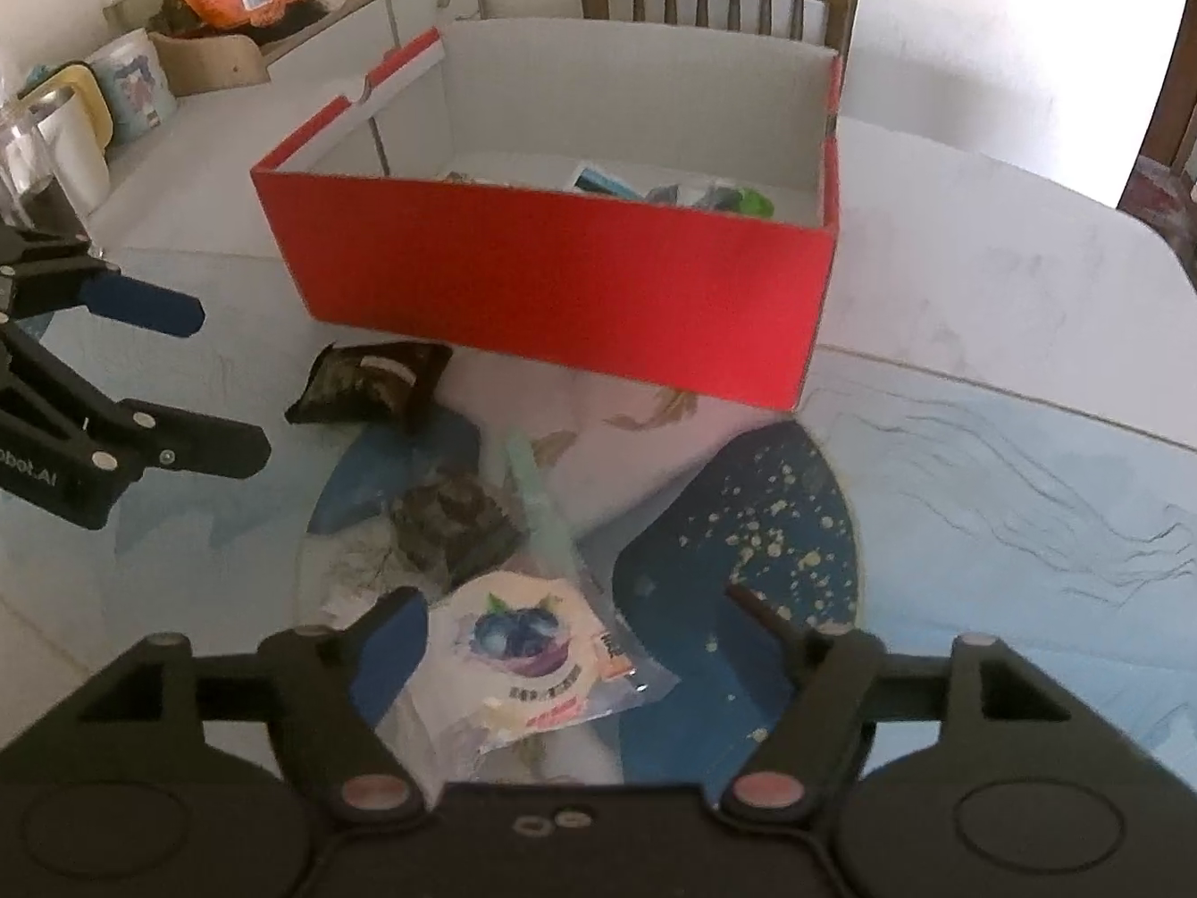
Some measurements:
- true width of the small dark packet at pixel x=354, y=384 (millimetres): 37
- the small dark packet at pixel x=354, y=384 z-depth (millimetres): 303
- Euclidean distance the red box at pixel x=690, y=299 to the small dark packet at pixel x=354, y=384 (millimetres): 160
